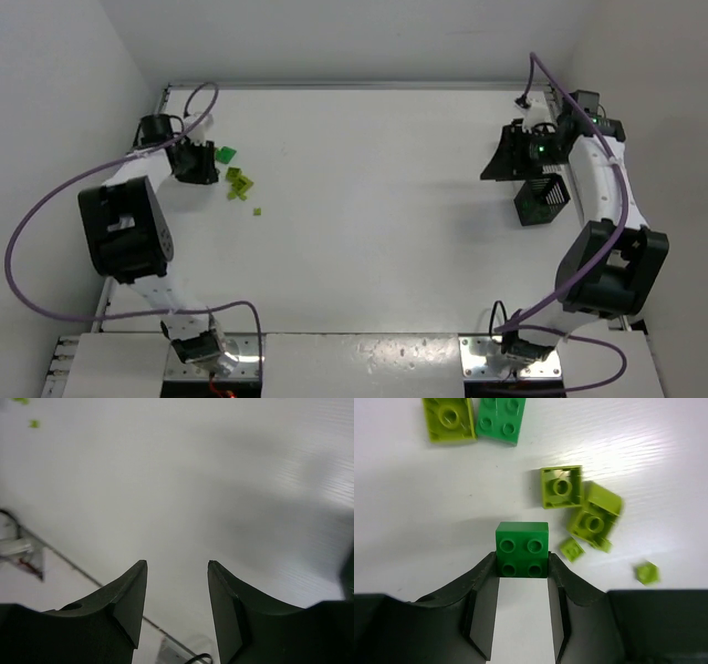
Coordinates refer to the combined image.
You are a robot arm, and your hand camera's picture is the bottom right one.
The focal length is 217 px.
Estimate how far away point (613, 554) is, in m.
0.211
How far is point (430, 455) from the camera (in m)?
0.175
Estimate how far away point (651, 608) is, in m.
0.032
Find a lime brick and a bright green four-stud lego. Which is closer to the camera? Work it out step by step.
Lime brick: pixel (449, 419), depth ≈ 15.5 cm
Bright green four-stud lego: pixel (522, 548), depth ≈ 12.8 cm
Comparison: 12.8 < 15.5
Closer to the camera: bright green four-stud lego
